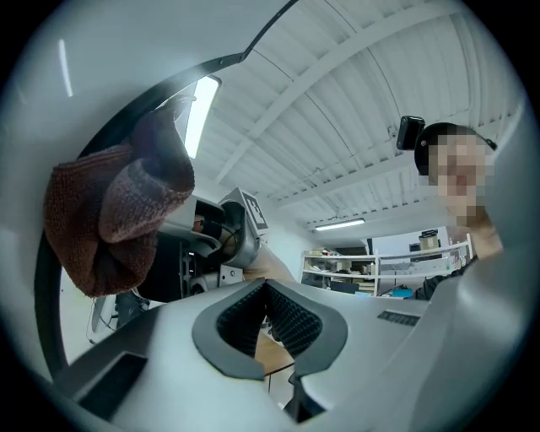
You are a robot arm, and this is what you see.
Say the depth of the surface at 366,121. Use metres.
1.02 meters
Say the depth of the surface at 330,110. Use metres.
1.06 meters
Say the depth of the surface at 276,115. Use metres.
1.12 meters
